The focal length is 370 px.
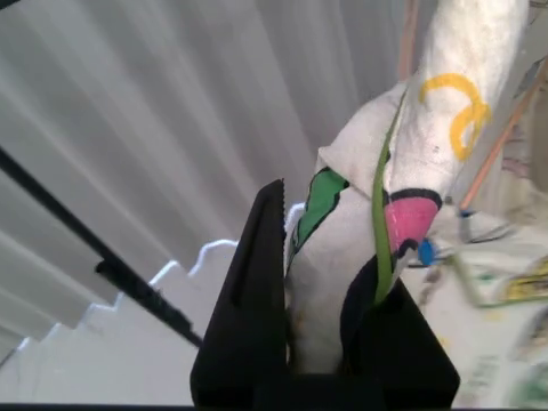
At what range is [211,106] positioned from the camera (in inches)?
43.24

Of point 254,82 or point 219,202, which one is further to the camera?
point 219,202

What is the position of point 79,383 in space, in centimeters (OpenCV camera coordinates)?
(-70.3, 64.2, 130.9)

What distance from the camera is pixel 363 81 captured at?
3.826 feet

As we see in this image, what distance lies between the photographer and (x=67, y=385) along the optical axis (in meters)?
1.317

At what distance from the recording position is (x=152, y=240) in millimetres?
1362

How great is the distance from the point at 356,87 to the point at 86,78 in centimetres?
78.1

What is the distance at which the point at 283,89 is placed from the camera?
3.680 feet

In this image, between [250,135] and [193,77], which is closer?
[193,77]

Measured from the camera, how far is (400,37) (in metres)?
1.111

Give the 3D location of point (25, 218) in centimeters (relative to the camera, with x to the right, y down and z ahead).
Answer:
(-78.4, 4.1, 114.7)

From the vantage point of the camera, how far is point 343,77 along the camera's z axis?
1134 mm

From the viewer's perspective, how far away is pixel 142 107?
3.446ft

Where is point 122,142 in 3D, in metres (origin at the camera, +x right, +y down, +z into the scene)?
(-0.455, -0.191, 1.104)

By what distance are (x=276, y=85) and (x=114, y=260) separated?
0.722m

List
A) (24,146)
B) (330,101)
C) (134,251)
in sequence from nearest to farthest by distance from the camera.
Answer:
1. (24,146)
2. (330,101)
3. (134,251)

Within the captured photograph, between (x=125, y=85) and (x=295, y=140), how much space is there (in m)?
0.557

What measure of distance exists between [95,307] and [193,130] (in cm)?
88.4

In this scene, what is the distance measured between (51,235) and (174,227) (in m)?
0.403

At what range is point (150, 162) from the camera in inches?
46.40

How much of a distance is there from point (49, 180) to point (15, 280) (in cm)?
44.0

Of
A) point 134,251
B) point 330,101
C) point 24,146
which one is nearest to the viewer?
point 24,146

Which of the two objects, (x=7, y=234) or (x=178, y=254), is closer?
(x=7, y=234)
